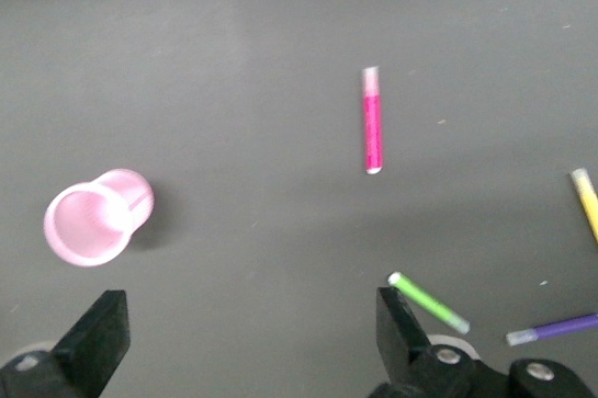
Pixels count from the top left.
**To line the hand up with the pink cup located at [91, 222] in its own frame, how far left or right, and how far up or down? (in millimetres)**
left by 230 mm; down by 54 mm

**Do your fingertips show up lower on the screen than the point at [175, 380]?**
no

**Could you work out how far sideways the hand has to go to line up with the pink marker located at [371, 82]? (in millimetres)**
right by 122 mm

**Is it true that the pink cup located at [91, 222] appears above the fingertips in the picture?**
yes

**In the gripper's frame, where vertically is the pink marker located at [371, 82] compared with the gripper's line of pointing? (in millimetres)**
up by 121 mm

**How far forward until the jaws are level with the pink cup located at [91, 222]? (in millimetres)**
around 368 mm

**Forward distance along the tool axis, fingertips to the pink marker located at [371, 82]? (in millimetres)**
around 379 mm

